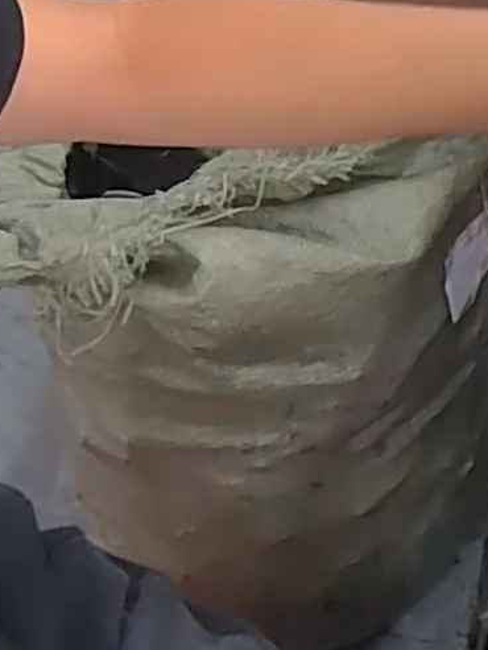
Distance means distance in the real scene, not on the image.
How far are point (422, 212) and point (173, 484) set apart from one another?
0.318 meters

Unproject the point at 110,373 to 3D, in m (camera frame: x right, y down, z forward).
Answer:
(-0.106, 0.036, 0.703)

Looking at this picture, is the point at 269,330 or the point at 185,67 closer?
the point at 185,67

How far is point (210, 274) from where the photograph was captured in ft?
1.869

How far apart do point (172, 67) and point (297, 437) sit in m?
0.439

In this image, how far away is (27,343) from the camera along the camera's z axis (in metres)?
1.240

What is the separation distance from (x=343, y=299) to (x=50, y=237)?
211mm

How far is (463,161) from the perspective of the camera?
68.2cm

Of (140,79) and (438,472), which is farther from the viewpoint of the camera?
(438,472)

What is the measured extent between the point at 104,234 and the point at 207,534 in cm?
31.9

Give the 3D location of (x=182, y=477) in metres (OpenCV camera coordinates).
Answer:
(-0.049, 0.126, 0.740)

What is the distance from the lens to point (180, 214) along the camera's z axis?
58.2cm

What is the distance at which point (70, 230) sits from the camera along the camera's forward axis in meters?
0.598

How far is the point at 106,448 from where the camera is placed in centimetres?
73.7

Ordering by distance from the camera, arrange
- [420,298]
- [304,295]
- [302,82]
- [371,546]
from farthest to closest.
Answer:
[371,546] > [420,298] > [304,295] > [302,82]

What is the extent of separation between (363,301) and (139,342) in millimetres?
173

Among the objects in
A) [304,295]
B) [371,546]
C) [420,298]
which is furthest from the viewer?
[371,546]

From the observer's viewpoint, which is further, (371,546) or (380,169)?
(371,546)

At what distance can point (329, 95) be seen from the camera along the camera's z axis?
0.998 feet

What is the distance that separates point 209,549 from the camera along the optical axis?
2.566ft

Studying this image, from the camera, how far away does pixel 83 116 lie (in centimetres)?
32.1

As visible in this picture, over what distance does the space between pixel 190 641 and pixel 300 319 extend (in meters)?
0.232

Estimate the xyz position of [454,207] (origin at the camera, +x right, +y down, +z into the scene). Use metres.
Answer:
(0.172, -0.096, 0.656)
